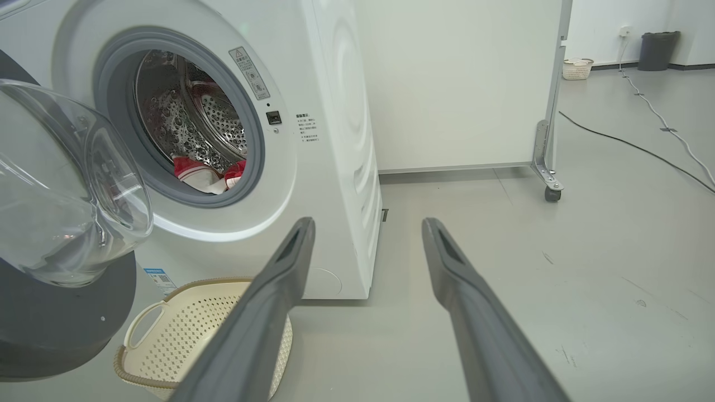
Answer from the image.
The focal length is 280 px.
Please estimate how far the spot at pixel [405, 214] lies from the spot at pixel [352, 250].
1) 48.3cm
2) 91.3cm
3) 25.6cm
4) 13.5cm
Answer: 1) 48.3cm
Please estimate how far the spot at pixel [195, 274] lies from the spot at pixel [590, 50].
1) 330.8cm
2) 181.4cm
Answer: 1) 330.8cm
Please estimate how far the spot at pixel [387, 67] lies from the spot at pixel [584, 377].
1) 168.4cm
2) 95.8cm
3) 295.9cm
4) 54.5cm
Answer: 2) 95.8cm
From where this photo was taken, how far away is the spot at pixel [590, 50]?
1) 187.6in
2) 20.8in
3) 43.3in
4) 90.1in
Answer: 4) 90.1in
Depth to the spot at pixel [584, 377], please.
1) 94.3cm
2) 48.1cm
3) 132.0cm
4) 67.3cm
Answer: 2) 48.1cm
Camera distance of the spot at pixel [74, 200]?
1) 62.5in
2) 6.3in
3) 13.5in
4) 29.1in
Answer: 3) 13.5in
